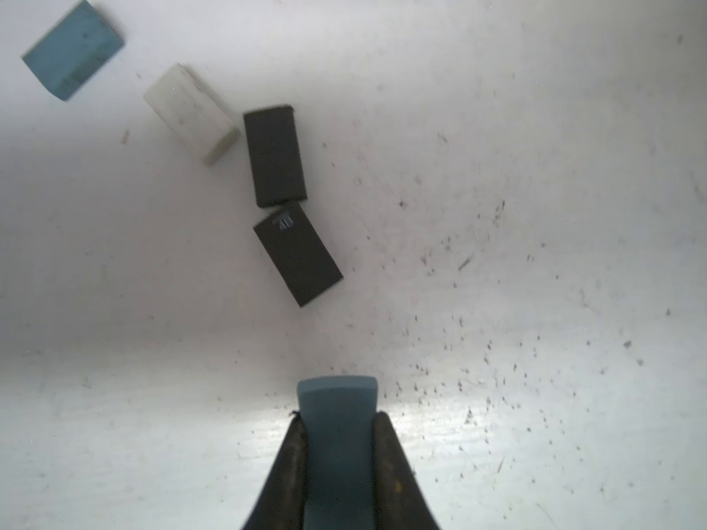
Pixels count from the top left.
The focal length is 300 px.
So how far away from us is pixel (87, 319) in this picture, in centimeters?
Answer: Roughly 14.4 cm.
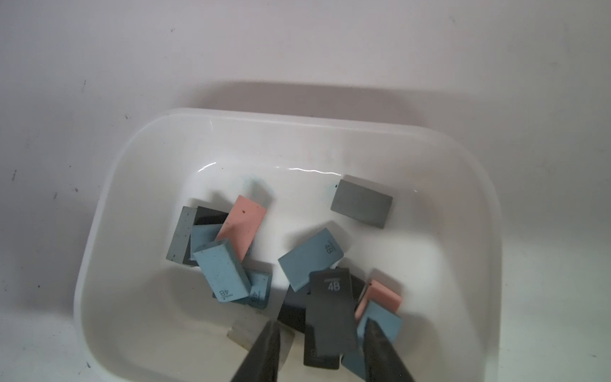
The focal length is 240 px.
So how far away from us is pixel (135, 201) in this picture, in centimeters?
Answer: Roughly 18.8 cm.
